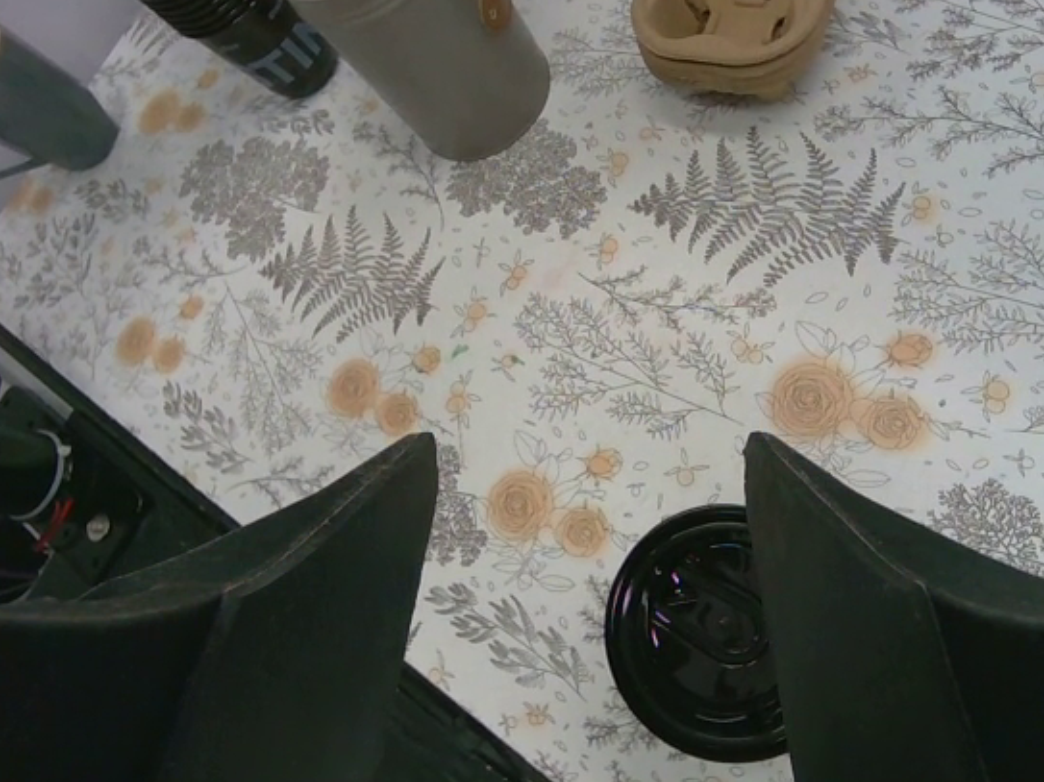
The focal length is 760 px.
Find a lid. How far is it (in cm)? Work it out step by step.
Location: (691, 659)
Edge pixels: (665, 522), (709, 760)
Apparent span = sqrt((709 - 665)**2 + (760 - 522)**2) = 242 px
Actual span ~ 8.4 cm
Distance = focal length * actual span / apparent span = 760 * 8.4 / 242 = 26.4 cm
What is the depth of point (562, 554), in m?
0.41
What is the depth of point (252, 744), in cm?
7.2
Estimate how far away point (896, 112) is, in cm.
42.9
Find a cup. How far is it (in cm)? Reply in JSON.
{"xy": [429, 29], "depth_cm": 41.7}
